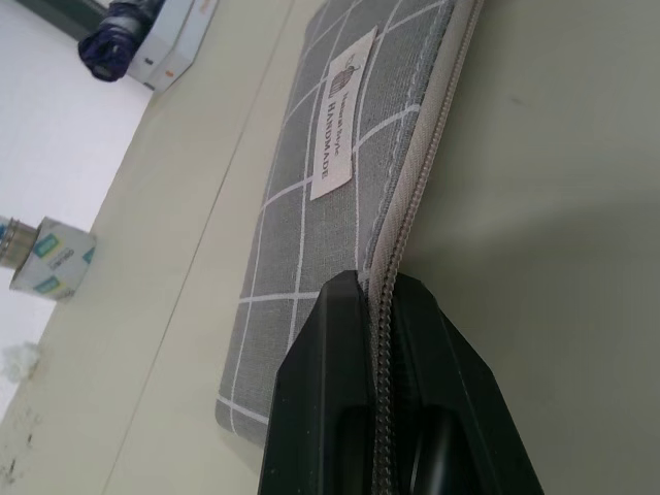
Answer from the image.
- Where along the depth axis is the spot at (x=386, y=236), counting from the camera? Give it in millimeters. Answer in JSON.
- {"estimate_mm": 84}
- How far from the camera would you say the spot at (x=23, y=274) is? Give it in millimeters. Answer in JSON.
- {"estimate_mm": 486}
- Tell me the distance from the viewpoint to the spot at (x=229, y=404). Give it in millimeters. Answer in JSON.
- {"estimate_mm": 153}
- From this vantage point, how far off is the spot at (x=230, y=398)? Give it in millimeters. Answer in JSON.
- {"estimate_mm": 154}
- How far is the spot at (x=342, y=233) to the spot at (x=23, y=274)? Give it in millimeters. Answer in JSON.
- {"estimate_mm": 523}
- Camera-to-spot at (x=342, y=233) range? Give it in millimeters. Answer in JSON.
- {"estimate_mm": 117}
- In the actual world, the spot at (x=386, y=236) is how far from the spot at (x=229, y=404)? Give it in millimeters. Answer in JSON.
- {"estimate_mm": 104}
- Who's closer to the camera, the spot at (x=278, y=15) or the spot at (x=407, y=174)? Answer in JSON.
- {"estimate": "spot at (x=407, y=174)"}
